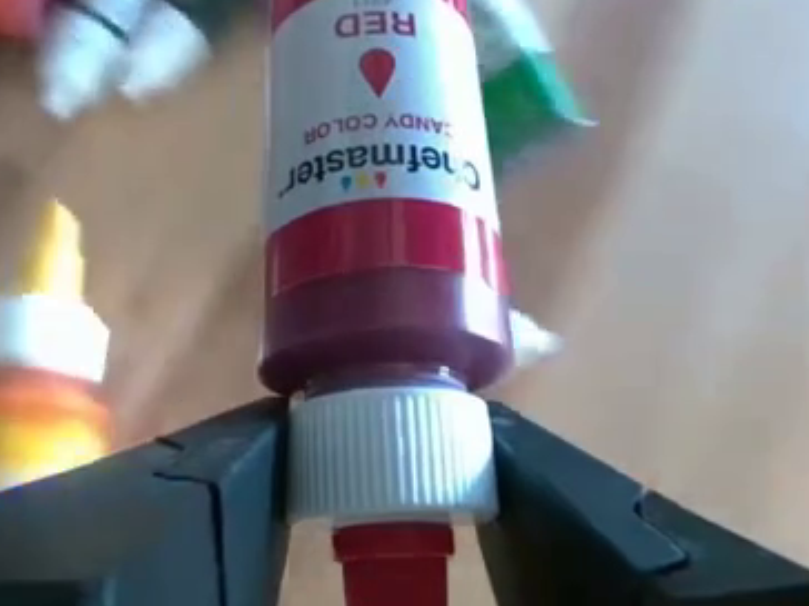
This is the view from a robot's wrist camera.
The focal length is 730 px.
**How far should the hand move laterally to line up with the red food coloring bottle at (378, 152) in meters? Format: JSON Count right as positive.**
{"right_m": -0.003}

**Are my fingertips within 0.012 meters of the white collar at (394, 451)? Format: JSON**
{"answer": false}

